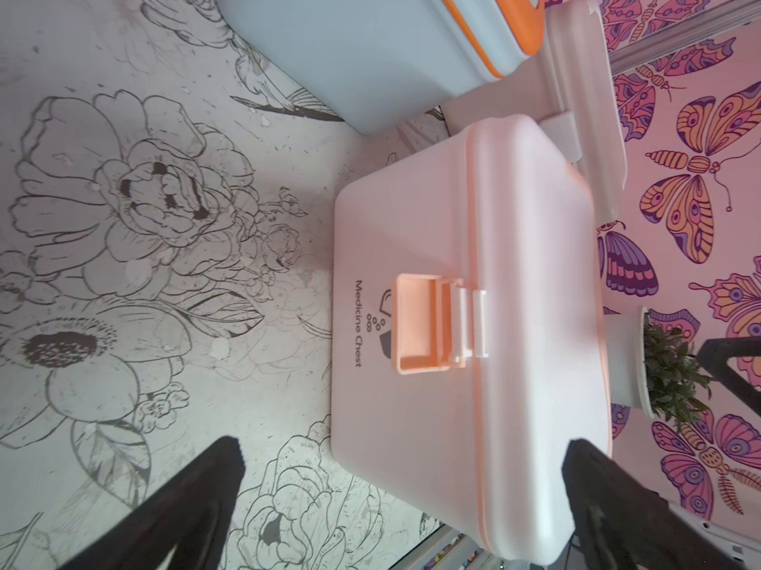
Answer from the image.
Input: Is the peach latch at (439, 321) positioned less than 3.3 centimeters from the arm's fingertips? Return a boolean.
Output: False
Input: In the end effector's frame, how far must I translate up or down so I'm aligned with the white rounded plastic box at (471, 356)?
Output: Down by 2.3 centimeters
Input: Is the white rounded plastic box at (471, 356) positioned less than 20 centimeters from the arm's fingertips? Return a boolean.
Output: True
